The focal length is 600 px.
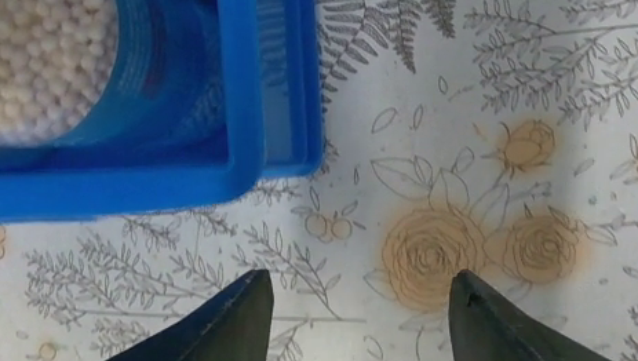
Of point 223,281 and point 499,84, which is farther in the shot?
point 223,281

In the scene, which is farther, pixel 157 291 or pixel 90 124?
pixel 157 291

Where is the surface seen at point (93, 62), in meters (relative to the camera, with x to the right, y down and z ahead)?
(-0.054, -0.028, 0.149)

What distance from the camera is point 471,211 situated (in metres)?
0.225

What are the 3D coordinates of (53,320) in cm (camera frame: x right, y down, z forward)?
(-11.9, 6.3, 27.3)

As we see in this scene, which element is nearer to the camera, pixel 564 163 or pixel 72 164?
pixel 72 164

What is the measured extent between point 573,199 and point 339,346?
0.109 metres

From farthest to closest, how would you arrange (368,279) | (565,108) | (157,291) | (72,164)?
(157,291)
(368,279)
(565,108)
(72,164)

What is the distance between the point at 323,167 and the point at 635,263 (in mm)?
124

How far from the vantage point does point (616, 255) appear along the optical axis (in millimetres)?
213

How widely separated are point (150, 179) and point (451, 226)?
0.383 feet

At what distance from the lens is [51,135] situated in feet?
0.514

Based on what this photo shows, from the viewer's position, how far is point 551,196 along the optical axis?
8.58 inches

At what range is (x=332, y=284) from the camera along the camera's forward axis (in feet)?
0.788

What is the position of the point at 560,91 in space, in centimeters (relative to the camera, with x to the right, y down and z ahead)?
(8.9, -3.3, 21.6)

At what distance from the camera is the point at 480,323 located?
10.6cm

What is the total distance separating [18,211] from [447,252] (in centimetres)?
14.7

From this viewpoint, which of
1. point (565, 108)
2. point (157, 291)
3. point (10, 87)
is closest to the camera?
point (10, 87)

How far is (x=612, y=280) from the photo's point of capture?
0.213m

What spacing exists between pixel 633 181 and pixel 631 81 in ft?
0.118

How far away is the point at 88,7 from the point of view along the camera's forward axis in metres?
0.147

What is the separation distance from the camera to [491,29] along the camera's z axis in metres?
0.222

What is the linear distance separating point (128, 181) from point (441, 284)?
125mm
